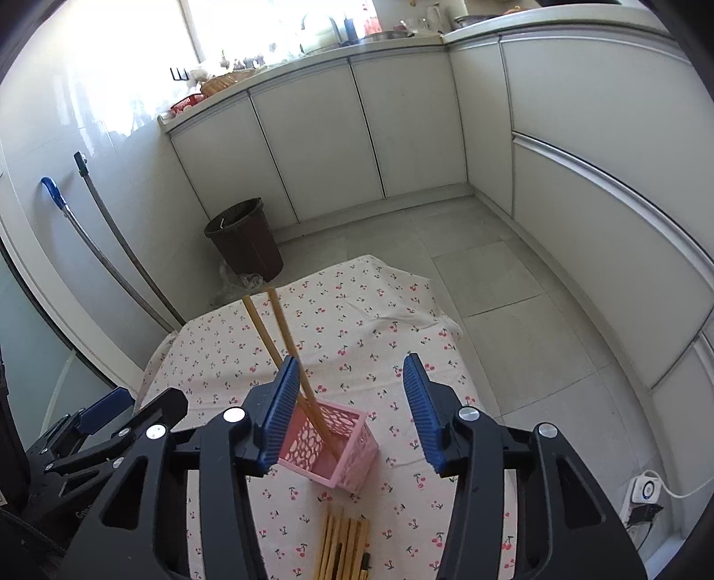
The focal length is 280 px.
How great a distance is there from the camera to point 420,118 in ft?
3.023

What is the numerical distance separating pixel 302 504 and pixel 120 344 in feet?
2.088

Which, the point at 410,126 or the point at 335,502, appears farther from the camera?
the point at 410,126

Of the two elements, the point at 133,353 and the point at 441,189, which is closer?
the point at 133,353

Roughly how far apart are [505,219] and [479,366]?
0.669 meters

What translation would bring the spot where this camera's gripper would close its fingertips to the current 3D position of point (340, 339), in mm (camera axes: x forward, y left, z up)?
(288, 19, -32)

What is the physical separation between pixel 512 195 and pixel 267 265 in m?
0.944

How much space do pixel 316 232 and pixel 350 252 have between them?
0.271 meters

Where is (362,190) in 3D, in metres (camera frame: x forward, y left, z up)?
(1.133, -0.045, 0.454)

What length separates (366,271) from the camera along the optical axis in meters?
0.525

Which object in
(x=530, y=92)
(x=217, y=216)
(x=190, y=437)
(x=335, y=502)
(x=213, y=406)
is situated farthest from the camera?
(x=217, y=216)

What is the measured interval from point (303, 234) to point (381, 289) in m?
0.880

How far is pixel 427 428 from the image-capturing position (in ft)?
0.264

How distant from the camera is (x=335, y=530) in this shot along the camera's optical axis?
0.719 feet

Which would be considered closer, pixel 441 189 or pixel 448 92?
pixel 448 92

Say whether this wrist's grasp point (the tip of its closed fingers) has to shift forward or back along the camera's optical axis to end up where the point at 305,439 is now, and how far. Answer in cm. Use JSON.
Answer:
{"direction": "forward", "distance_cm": 13.6}

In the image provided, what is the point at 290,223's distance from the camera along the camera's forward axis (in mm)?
1206

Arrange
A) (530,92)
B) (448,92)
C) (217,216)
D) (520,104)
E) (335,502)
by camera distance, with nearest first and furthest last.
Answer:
(335,502), (530,92), (520,104), (448,92), (217,216)

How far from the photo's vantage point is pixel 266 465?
0.066 meters

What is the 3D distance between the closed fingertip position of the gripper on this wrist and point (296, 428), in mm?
164

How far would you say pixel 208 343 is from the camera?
0.500 m

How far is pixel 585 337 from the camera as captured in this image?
0.531 meters

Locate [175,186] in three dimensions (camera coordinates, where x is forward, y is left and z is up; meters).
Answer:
(0.895, 0.724, 0.444)

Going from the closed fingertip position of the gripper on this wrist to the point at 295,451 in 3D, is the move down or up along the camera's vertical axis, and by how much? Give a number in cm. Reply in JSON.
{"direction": "down", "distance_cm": 12.7}

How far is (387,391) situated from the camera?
0.344m

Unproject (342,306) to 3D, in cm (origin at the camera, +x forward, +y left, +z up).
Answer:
(47.6, 1.7, -2.0)

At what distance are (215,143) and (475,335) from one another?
3.845 feet
